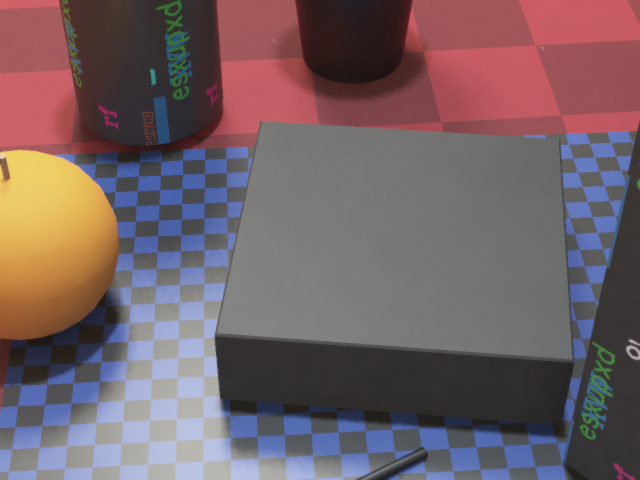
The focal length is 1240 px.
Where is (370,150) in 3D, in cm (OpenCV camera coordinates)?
(2.1, -3.6, 50.5)

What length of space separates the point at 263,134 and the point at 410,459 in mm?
153

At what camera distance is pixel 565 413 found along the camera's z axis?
45.3 cm

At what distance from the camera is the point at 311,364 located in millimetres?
438

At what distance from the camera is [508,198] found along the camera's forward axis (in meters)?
0.484

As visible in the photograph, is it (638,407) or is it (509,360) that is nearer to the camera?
(638,407)

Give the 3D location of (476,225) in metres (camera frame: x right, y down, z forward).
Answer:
(0.059, -0.006, 0.472)

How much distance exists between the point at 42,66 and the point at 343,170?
193 mm

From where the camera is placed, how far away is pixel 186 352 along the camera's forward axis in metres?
0.474

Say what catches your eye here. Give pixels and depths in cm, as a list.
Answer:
- box [400,275]: 45.3 cm

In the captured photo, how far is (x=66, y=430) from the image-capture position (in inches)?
17.63

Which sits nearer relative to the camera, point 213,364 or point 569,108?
point 213,364

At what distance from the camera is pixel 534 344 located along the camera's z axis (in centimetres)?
42.9

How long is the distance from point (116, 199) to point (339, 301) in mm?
139

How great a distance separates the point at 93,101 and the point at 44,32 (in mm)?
104

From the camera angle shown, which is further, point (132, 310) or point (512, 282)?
point (132, 310)

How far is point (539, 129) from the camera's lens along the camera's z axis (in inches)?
22.59

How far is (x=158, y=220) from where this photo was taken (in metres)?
0.528
